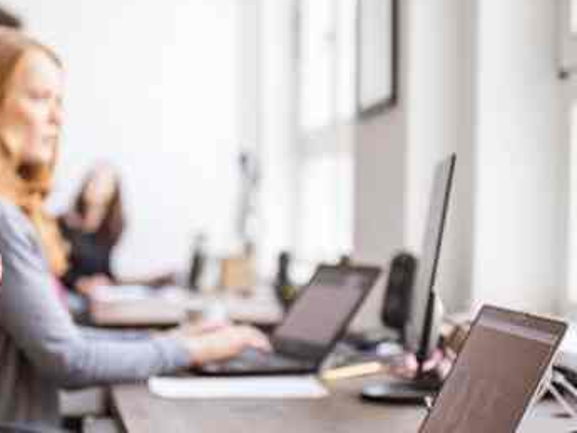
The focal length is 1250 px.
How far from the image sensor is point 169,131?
21.2ft

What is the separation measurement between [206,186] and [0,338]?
4.25m

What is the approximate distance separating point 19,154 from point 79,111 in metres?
4.07

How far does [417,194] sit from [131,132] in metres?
3.56

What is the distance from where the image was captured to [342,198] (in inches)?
193

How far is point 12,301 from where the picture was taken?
86.3 inches

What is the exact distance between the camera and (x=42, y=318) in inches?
86.2

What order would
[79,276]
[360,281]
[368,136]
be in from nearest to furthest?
1. [360,281]
2. [368,136]
3. [79,276]

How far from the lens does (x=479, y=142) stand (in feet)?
8.93

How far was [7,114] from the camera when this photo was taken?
231cm

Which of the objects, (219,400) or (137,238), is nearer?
(219,400)

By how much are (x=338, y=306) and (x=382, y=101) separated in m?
0.91

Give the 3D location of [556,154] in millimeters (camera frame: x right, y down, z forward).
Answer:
(570, -132, 2767)

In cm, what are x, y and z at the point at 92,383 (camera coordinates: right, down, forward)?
(-35, 30, 220)

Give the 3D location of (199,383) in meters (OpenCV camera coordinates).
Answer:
(-0.16, 0.30, 2.26)

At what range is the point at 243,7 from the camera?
648 centimetres

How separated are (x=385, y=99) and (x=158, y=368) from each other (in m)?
1.17

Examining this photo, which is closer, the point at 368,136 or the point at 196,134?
the point at 368,136

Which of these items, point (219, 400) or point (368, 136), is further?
point (368, 136)

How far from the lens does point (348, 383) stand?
89.6 inches

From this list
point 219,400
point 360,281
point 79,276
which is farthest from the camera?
point 79,276

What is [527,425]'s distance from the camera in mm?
1790

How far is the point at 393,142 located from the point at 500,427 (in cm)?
191
